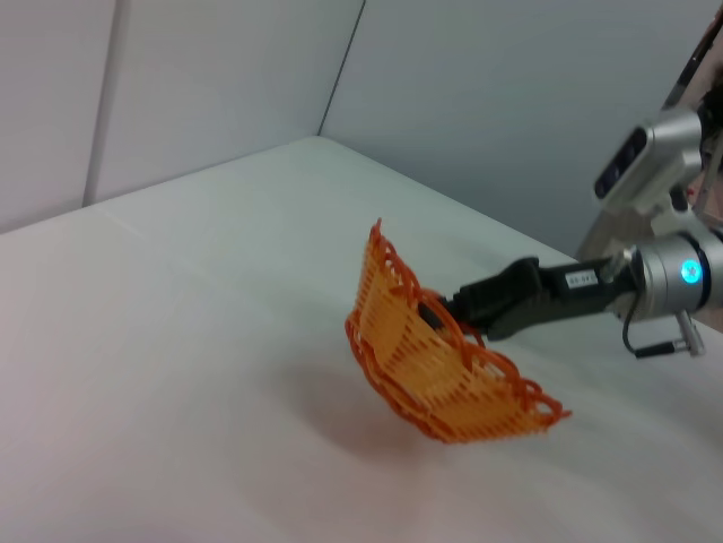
The basket: less than 80 cm from camera? Don't guess: give none if it isn't shown.
Yes

Please tell me the depth of the surface at (38, 87) as seen from the camera.
The surface at (38, 87) sits about 41 cm away.

The surface at (402, 490) and the surface at (27, 231): how much farther off is the second one?
It's 8 cm deeper.

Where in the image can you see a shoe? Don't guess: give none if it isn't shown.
none

